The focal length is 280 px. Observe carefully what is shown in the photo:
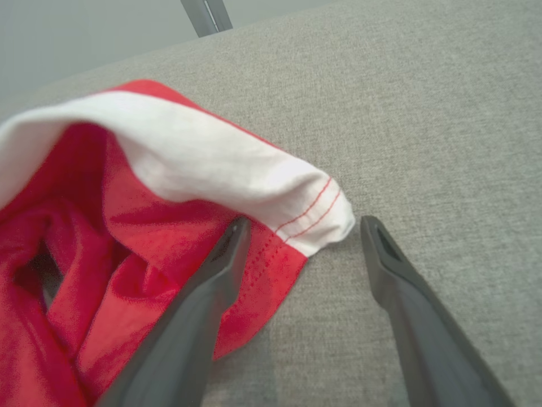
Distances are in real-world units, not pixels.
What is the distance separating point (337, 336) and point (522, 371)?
5.3cm

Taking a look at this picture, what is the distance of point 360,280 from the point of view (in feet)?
0.312

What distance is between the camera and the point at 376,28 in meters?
0.184

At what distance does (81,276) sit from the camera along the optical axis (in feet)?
0.313

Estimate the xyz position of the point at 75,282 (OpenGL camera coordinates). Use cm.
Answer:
(-6.3, -2.6, -9.4)

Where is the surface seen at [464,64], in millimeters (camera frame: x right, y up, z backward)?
(105, 75, -139)

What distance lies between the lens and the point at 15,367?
0.247ft

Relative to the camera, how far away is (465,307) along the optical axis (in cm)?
8.2

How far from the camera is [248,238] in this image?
97mm

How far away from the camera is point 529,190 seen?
0.095 metres

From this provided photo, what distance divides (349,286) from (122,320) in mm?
72

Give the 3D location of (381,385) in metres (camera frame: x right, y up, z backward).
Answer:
(0.033, -0.054, -0.079)

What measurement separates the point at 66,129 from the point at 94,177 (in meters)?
0.024

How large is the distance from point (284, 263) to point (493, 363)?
0.070 meters

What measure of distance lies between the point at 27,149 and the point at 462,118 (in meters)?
0.160

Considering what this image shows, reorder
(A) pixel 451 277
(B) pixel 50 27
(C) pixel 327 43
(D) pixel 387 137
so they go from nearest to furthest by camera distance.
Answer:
(A) pixel 451 277 < (D) pixel 387 137 < (C) pixel 327 43 < (B) pixel 50 27

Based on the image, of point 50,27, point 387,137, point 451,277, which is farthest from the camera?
point 50,27

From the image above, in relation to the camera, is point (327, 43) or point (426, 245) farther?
point (327, 43)

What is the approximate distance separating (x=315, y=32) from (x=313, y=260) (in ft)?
0.586

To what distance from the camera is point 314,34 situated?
20.0 centimetres

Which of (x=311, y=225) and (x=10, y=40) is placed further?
(x=10, y=40)

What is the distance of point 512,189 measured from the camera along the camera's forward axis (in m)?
0.097

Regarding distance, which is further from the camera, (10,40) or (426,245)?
(10,40)
